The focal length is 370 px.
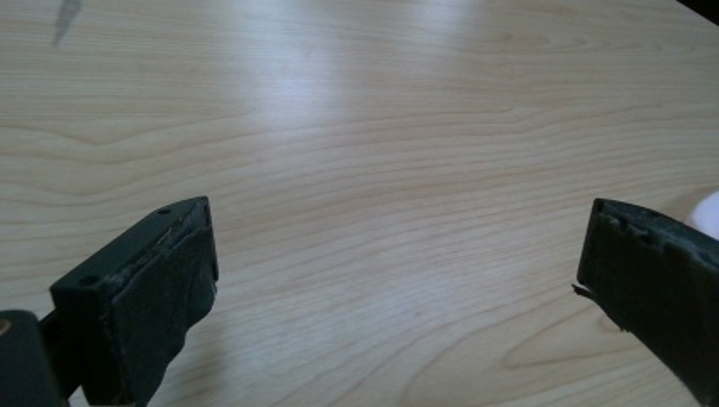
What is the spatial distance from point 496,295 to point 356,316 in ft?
0.18

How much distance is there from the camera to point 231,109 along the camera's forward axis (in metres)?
0.17

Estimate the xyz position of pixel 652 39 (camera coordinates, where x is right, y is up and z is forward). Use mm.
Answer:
(316, 177, 395)

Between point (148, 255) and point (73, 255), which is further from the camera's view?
point (73, 255)

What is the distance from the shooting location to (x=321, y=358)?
112mm

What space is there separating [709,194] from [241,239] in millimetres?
274

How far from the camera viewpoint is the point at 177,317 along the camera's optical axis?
0.07 meters

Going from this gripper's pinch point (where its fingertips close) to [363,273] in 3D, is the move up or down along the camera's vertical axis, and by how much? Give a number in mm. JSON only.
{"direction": "down", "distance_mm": 23}

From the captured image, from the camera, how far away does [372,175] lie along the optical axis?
0.17 metres

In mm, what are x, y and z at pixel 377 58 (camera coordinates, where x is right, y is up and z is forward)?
(11, 91, 229)

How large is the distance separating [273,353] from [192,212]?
0.174 ft

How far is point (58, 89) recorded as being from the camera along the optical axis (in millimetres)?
152

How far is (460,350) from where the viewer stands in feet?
0.41

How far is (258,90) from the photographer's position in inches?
7.18

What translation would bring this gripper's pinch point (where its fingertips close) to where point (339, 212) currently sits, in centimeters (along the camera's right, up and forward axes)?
(-1.8, -0.2, 3.6)

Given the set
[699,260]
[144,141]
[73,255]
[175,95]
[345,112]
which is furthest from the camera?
[345,112]

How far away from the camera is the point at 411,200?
161 mm

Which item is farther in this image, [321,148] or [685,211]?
[685,211]

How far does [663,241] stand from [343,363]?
87mm

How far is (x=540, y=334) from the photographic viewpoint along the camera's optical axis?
0.443 ft

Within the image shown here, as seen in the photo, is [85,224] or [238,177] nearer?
[85,224]

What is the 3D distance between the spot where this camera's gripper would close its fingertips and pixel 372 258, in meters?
0.03

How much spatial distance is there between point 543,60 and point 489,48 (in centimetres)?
4.9

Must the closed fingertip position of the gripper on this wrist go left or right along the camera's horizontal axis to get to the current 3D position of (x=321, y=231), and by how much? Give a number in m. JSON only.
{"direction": "left", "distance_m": 0.024}

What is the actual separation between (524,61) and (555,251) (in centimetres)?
17.8

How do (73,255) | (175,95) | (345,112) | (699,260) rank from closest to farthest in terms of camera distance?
(699,260)
(73,255)
(175,95)
(345,112)

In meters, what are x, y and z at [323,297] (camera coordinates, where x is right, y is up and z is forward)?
(-0.012, -0.032, 0.124)
